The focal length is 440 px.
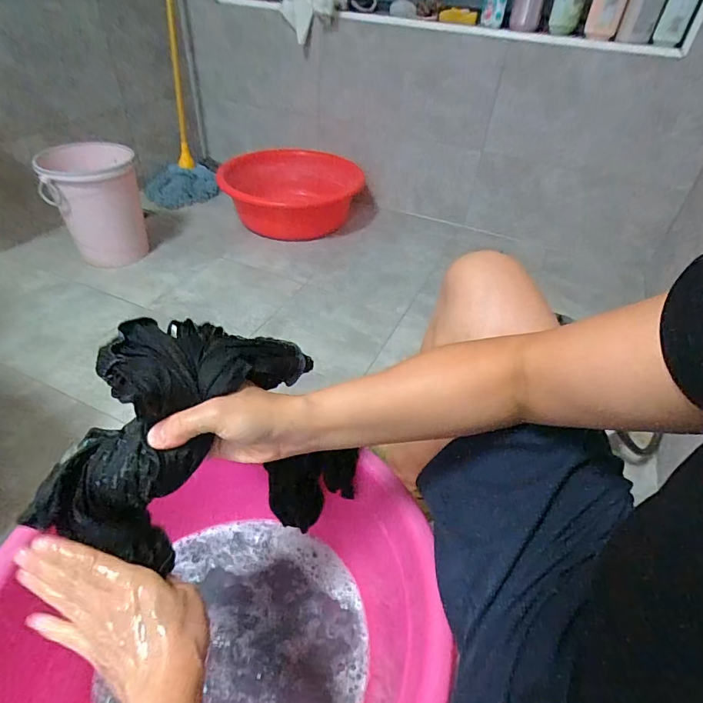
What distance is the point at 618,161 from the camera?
1272 mm

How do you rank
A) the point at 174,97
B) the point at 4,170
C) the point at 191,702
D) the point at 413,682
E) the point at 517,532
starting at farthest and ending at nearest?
the point at 174,97 → the point at 4,170 → the point at 413,682 → the point at 517,532 → the point at 191,702

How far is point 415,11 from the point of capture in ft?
4.165

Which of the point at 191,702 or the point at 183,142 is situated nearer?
the point at 191,702

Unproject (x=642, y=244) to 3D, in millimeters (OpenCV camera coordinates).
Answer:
(883, -323, 1331)

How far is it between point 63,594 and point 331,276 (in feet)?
3.466

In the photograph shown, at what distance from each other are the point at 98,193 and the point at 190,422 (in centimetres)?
109.8

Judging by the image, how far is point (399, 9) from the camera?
127.1 cm

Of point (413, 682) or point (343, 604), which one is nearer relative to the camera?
point (413, 682)

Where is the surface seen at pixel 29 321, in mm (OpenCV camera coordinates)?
(-783, -74, 1068)

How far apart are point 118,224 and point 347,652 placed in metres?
1.189

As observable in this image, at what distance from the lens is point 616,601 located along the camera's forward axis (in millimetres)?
256

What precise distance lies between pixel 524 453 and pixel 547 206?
3.888ft

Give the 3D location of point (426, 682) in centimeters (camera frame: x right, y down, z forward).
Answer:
(7.0, 30.9, 41.0)

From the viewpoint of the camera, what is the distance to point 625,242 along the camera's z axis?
1.341m

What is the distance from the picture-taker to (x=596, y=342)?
0.294 meters

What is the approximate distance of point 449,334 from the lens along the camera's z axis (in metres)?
0.477

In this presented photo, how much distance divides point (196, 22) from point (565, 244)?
57.85 inches

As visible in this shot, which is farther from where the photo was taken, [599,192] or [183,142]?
[183,142]

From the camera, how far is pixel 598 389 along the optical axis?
11.57 inches

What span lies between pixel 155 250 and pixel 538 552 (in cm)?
133.0

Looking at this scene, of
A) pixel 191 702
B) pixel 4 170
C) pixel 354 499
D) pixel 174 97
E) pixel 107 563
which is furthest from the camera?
pixel 174 97

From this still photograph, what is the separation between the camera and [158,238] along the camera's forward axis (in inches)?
53.99
